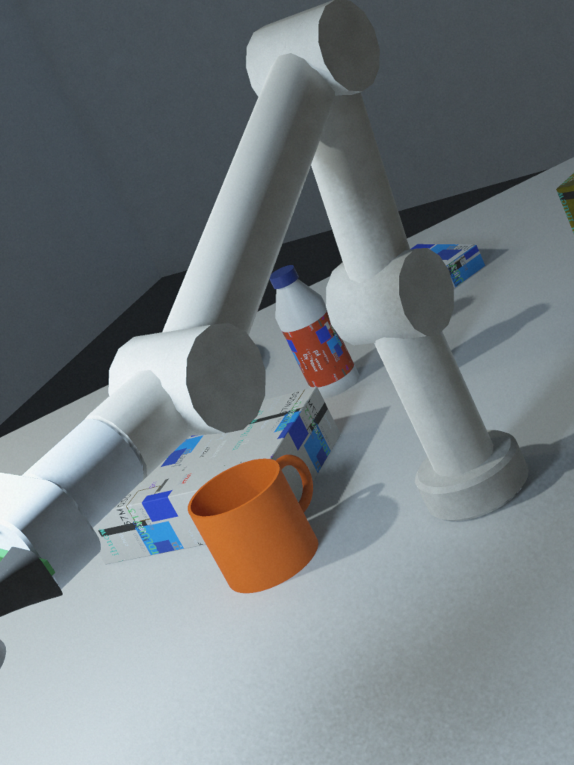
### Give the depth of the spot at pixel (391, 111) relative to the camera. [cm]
468

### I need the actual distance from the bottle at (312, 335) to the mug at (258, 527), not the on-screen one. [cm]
36

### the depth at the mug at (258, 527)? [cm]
114

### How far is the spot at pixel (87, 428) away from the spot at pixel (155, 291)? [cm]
462

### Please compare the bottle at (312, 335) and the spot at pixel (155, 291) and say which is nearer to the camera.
bottle at (312, 335)

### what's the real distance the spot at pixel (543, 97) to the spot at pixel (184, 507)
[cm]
343

